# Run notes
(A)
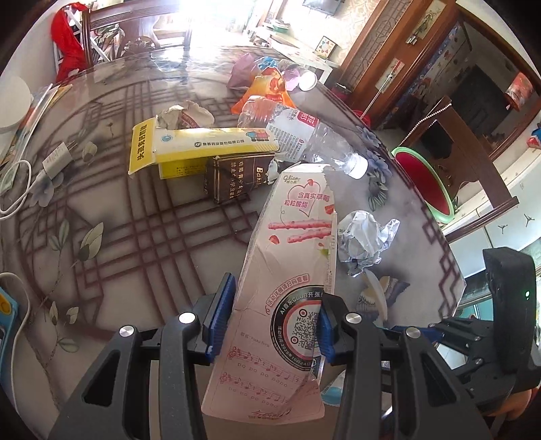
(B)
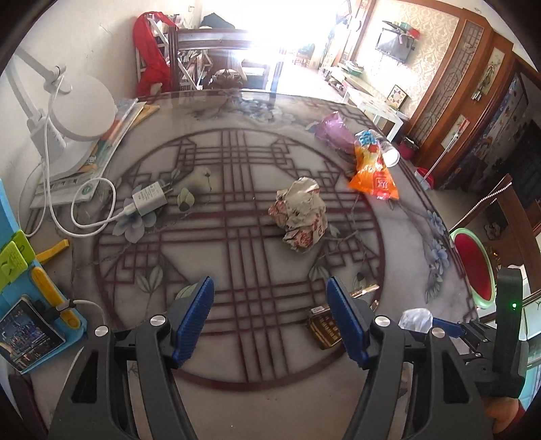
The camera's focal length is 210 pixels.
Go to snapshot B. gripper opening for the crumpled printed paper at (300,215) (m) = 0.06
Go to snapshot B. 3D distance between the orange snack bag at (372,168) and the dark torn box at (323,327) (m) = 0.27
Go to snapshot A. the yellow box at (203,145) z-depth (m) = 0.16
